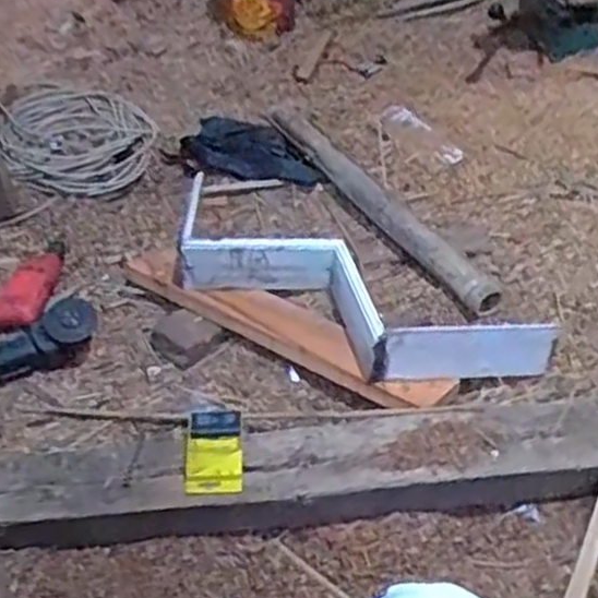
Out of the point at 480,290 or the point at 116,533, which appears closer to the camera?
the point at 116,533

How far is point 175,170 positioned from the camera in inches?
63.54

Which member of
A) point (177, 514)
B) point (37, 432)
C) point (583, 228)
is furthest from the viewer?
point (583, 228)

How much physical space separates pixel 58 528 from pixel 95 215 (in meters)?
0.646

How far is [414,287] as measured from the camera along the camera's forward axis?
1382 mm

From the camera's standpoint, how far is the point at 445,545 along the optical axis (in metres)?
1.077

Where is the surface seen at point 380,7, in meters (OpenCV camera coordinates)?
(0.199, -0.713, 2.083)

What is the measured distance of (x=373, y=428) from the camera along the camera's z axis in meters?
1.120

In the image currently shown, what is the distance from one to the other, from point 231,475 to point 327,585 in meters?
0.191

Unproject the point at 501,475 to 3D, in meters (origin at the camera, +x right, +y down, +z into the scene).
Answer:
(0.259, 0.226, 1.062)

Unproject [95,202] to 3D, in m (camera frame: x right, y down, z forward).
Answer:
(-0.391, -0.185, 1.605)

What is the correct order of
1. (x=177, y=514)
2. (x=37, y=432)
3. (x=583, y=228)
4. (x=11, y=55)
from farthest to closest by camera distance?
(x=11, y=55) > (x=583, y=228) > (x=37, y=432) > (x=177, y=514)

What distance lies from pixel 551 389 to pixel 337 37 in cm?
117.7

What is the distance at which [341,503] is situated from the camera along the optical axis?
1.064 metres

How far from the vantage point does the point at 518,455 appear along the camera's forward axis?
108.1 centimetres

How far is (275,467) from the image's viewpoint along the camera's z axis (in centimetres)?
107.2

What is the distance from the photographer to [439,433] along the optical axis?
3.616ft

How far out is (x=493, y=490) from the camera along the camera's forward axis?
1.071m

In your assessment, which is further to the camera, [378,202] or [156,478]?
[378,202]

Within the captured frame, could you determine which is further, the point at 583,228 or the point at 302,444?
the point at 583,228

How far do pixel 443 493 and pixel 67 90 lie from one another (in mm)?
1336

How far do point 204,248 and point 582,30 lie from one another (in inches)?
34.93

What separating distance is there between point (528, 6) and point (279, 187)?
588 millimetres
